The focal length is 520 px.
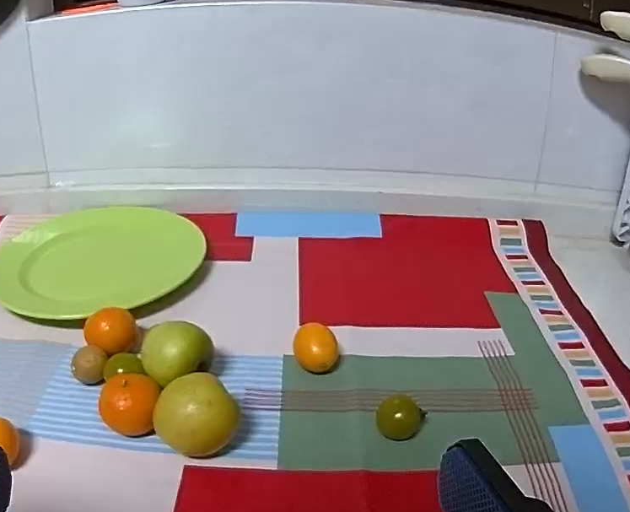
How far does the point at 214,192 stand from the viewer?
0.566 meters

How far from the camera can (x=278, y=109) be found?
0.541 m

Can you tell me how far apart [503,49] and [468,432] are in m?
0.405

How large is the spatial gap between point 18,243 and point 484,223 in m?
0.509

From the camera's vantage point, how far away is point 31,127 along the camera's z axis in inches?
20.78

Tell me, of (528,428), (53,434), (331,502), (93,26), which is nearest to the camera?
(331,502)

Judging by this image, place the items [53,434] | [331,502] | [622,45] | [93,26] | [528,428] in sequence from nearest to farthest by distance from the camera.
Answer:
[331,502] → [53,434] → [528,428] → [93,26] → [622,45]

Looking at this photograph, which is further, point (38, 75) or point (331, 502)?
point (38, 75)

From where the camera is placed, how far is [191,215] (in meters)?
0.565

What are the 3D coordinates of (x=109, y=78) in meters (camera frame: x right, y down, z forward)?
(-0.217, -0.198, 0.510)

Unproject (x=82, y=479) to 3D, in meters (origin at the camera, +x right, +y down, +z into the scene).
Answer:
(-0.133, 0.132, 0.262)

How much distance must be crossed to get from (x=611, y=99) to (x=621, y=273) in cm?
20.6

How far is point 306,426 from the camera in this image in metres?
0.320

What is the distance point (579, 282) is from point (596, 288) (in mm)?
21

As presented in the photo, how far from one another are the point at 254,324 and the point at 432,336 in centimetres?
14.6

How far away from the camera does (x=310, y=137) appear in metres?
0.557

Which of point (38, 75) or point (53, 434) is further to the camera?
point (38, 75)

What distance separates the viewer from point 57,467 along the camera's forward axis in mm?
268

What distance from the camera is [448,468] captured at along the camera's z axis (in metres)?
0.106

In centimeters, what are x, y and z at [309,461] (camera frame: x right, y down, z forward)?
(0.0, 12.2, 29.4)

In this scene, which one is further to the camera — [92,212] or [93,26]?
[92,212]

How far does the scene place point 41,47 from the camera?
485 millimetres

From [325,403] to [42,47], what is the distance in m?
0.473
